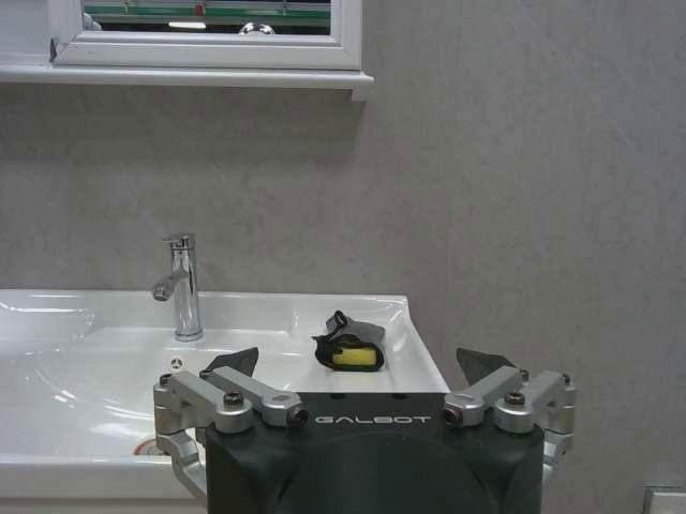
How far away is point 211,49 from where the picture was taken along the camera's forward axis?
0.641 m

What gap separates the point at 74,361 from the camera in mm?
699

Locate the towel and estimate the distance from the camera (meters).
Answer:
[348,348], 0.634 meters

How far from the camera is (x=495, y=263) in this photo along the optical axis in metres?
0.817

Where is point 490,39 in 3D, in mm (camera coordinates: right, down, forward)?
(276, -399, 750)

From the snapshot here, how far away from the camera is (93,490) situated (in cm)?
36.5

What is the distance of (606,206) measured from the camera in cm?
80.0

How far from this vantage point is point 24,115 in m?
0.763

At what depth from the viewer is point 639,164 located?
78.8 centimetres

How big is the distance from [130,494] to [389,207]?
59.9 centimetres

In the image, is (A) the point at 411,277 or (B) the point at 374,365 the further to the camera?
(A) the point at 411,277

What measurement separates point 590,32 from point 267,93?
59.3 centimetres

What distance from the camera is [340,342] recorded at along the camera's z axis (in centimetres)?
64.0

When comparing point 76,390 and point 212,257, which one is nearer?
point 76,390

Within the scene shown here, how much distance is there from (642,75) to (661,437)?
2.396 ft

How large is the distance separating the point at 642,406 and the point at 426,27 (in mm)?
872

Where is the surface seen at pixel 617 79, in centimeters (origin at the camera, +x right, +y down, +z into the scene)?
(51.6, -33.2, 76.4)
